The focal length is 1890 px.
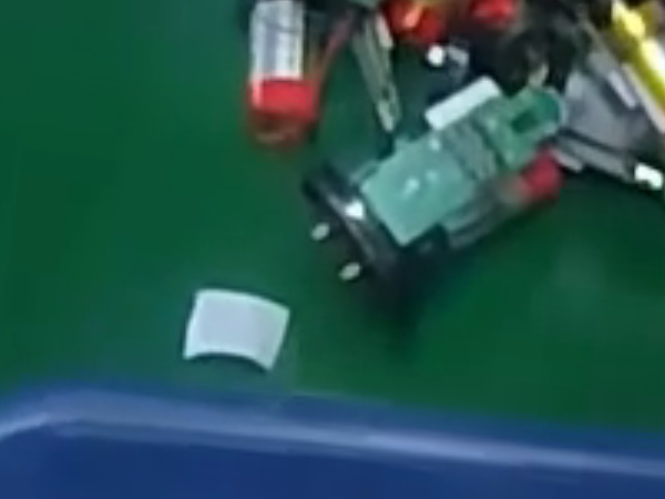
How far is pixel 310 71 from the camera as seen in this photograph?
15.65 inches

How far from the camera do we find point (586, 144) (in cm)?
38.8

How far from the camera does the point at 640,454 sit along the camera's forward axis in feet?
1.065

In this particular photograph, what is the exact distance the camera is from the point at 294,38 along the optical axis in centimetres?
39.6

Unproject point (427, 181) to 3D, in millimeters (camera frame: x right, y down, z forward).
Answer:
(19, -13, 369)

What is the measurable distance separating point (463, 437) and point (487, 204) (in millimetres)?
59

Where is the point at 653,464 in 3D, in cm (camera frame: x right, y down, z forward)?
(5.5, 3.7, 32.4)

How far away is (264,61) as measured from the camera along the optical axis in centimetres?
39.5

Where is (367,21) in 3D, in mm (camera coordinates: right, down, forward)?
(7, -48, 395)

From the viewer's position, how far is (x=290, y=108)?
393 mm

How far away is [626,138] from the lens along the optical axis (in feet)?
1.268

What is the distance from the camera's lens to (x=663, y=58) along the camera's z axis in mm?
369

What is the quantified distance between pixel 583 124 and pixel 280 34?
0.066 m

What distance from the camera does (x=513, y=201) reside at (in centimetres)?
37.5
